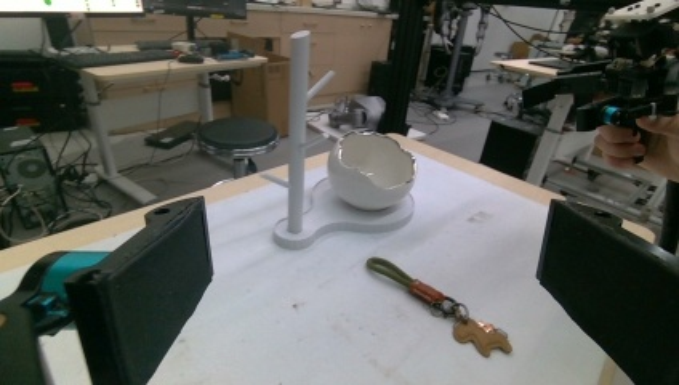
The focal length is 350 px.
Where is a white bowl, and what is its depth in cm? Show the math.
Position in the image: (370, 164)
Edges: (329, 170), (415, 170)
Apparent size = 415 − 329 = 86 px
Actual size ≈ 13.3 cm
Depth = focal length × actual size ÷ apparent size = 350 × 13.3 ÷ 86 = 54.1 cm
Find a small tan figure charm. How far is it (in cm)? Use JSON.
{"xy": [473, 331], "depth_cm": 36.1}
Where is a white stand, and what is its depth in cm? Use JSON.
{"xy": [333, 215], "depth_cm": 51.4}
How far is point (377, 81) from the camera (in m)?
3.53
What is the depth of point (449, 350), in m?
0.34
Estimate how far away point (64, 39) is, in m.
1.41
